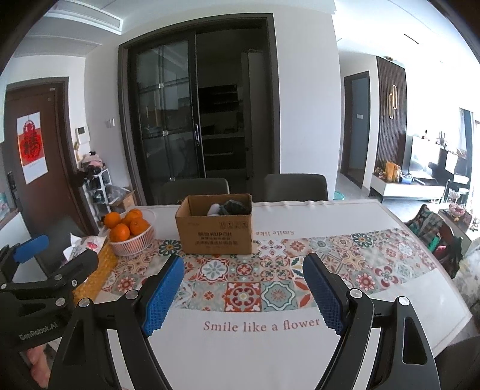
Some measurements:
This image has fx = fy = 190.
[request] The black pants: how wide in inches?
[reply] Not in the image
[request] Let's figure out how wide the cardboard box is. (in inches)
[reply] 9.0 in
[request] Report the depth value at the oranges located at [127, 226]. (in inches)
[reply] 23.7 in
